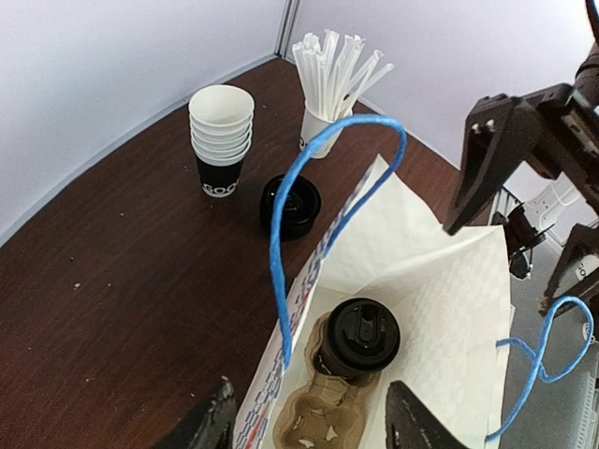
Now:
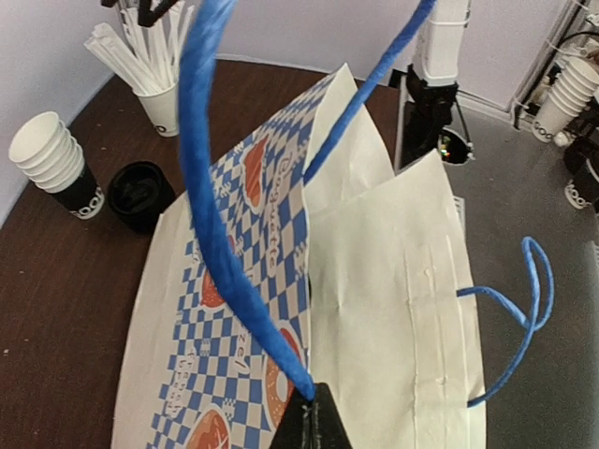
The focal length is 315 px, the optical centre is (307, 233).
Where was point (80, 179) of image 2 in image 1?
[238, 163]
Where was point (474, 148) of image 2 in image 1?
[533, 269]
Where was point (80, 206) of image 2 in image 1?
[217, 184]
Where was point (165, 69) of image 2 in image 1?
[337, 102]
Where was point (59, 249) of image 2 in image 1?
[175, 212]
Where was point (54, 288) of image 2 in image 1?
[160, 248]
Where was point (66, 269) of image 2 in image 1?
[180, 236]
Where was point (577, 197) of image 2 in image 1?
[590, 335]
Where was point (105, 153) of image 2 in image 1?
hidden
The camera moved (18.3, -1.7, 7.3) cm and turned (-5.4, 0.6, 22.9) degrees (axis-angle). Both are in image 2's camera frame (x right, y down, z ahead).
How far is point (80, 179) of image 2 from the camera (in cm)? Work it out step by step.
Same point in image 1: (238, 163)
Lens distortion: too large to triangulate
Depth by eye ≈ 37.3 cm
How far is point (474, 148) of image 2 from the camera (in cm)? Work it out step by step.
Same point in image 1: (533, 269)
Lens distortion: too large to triangulate
Depth by eye ≈ 55.1 cm
